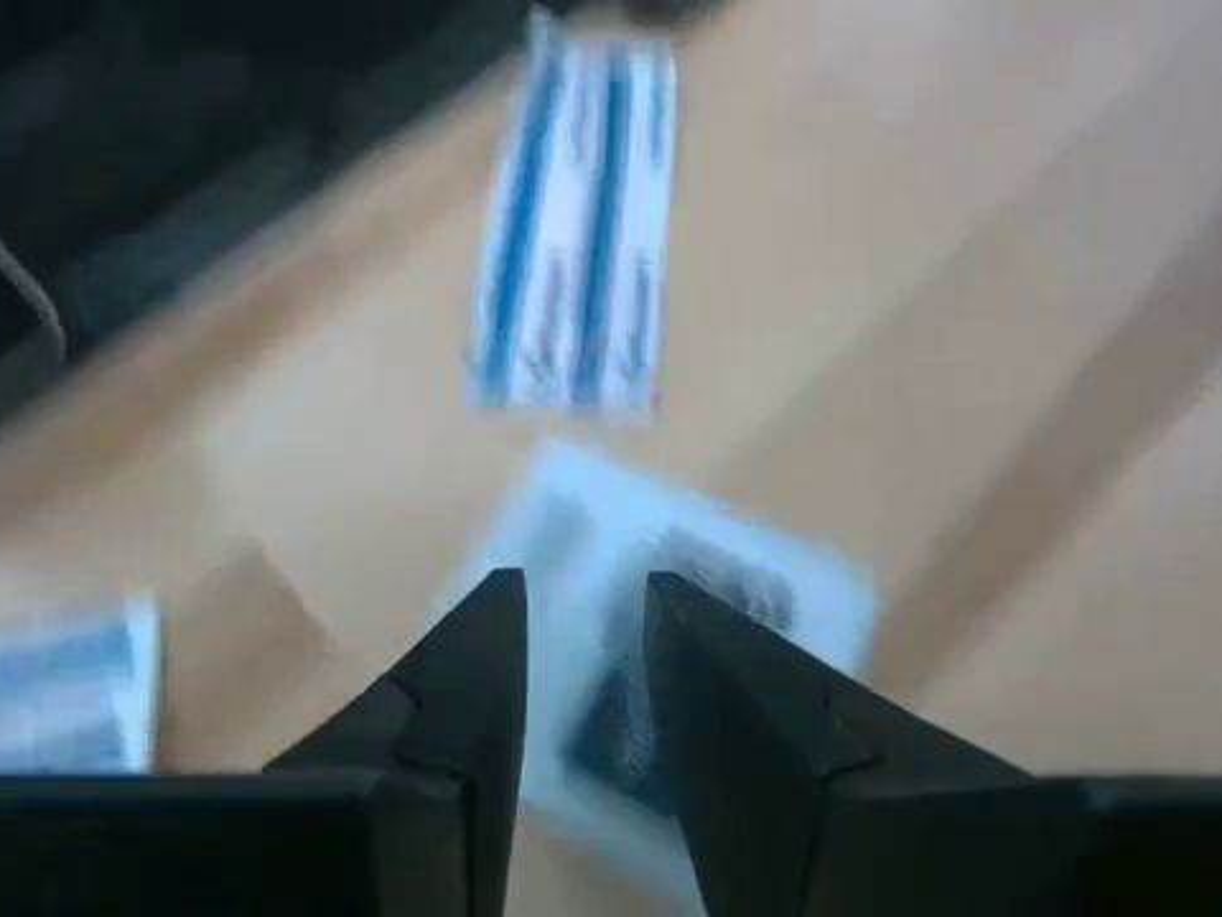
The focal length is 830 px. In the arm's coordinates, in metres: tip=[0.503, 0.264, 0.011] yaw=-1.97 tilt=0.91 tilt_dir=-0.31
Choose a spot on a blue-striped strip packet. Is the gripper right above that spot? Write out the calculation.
Blue-striped strip packet: at (571, 278)
Going straight down, the gripper lands at: (591, 638)
Error right in the picture ≈ 0.000 m
Error up in the picture ≈ 0.069 m
Picture right, in the arm's axes = (cos(yaw), sin(yaw)) = (cos(-1.97), sin(-1.97)) = (-0.389, -0.921)
Picture up, in the arm's axes = (-sin(yaw), cos(yaw)) = (0.921, -0.389)
Move = error right · picture right + error up · picture up = 0.000 · (-0.389, -0.921) + 0.069 · (0.921, -0.389) = (0.064, -0.027) m
New position = tip + move = (0.503, 0.264) + (0.064, -0.027) = (0.567, 0.237) m
Length of the move = √(0.064² + (-0.027)²) = 0.069 m
Lined up (within 0.02 m)? 0.069 ≥ 0.02, so no
